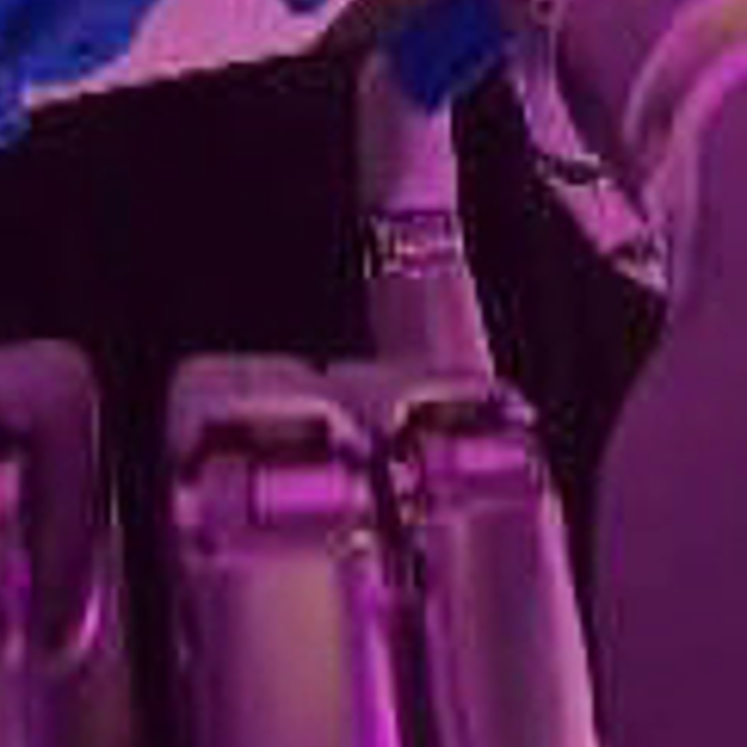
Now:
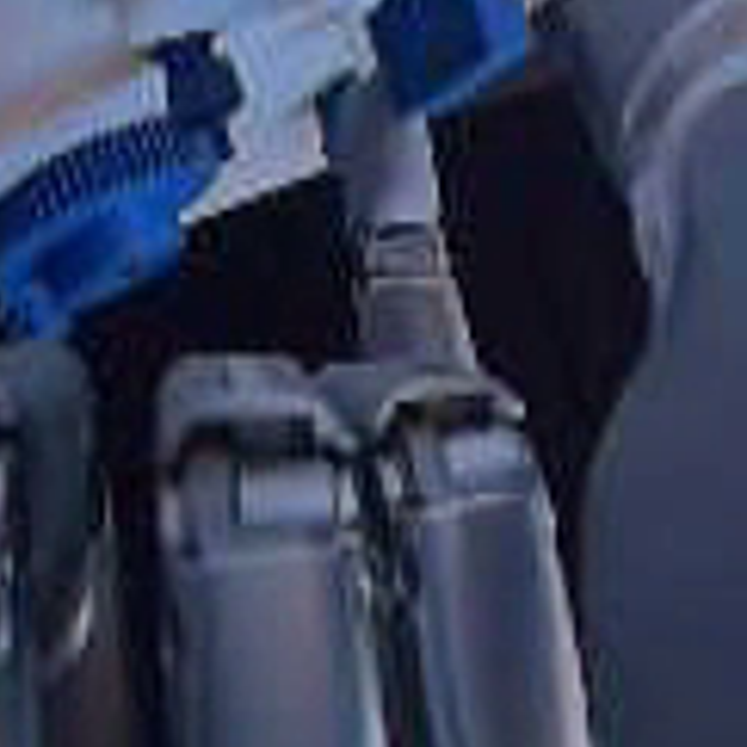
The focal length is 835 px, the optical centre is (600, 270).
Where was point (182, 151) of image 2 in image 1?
out of view
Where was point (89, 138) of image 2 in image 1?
out of view
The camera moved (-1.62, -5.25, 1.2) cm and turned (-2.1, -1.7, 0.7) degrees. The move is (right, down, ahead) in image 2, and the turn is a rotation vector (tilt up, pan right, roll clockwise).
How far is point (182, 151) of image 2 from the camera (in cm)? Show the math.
Same point in image 1: out of view, so can't triangulate
Estimated depth ≈ 17.1 cm
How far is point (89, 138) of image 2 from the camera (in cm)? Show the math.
Same point in image 1: out of view, so can't triangulate
Estimated depth ≈ 15.5 cm
